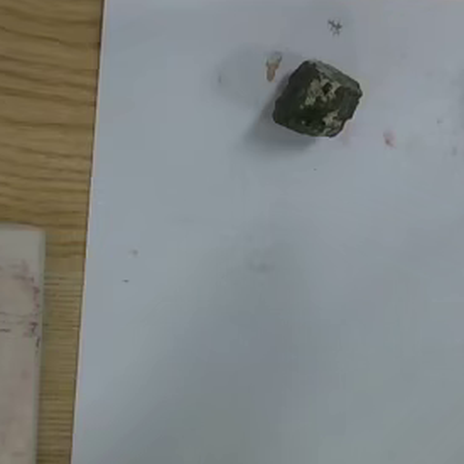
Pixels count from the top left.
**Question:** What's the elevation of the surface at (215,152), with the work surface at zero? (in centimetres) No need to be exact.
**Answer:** 0 cm.

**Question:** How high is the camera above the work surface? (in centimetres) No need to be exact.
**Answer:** 20 cm.

